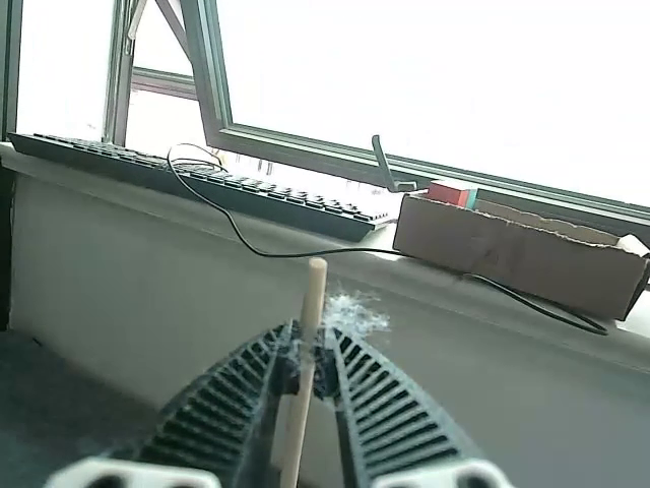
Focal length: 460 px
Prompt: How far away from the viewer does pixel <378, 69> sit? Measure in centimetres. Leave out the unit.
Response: 73.0

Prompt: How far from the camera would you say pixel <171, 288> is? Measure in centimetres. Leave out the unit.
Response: 52.5

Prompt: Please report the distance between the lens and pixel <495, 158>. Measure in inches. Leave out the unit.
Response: 27.9

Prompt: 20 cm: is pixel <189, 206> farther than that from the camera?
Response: yes

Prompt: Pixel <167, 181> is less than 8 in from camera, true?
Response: no

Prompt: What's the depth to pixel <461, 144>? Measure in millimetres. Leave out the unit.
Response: 723

